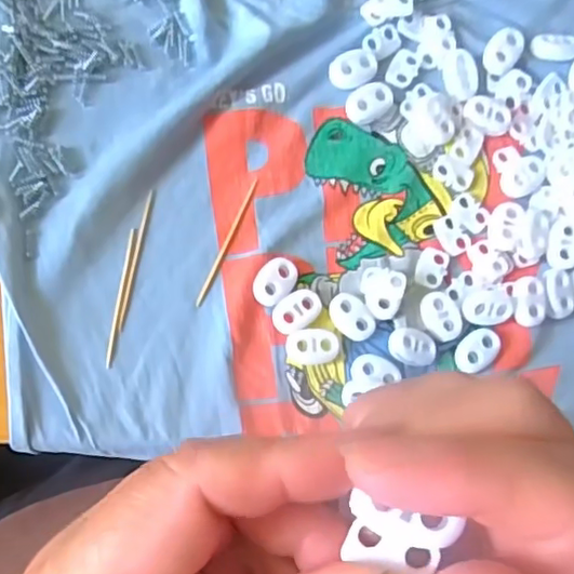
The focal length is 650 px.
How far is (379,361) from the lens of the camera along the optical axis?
0.935 feet

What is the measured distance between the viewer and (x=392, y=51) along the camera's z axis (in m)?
0.339

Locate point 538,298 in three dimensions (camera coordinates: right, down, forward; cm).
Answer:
(10.8, 0.9, 31.0)

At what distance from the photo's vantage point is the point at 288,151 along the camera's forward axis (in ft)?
1.019

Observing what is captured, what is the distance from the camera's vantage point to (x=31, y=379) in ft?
0.812

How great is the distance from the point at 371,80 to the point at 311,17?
0.038 metres

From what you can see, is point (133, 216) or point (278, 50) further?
point (278, 50)

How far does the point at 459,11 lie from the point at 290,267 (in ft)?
0.502

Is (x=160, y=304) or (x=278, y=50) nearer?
(x=160, y=304)

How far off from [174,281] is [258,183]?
0.058 meters

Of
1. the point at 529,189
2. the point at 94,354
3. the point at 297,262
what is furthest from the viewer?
the point at 529,189

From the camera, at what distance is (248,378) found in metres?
0.273

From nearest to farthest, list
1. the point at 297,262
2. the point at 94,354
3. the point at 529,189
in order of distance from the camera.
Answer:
the point at 94,354
the point at 297,262
the point at 529,189

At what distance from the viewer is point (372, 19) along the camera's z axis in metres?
0.339

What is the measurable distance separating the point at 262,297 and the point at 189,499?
0.169 meters

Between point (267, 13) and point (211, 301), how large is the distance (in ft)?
0.433

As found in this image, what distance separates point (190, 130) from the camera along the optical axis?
0.298 meters

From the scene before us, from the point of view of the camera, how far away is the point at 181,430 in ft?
0.852

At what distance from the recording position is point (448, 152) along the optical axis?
0.330 metres

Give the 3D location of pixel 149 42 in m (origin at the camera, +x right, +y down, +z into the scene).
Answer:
(-0.063, -0.103, 0.309)

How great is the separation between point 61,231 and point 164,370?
0.071 meters

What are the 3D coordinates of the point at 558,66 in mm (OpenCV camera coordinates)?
(121, -96, 353)

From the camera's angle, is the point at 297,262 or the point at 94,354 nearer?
the point at 94,354
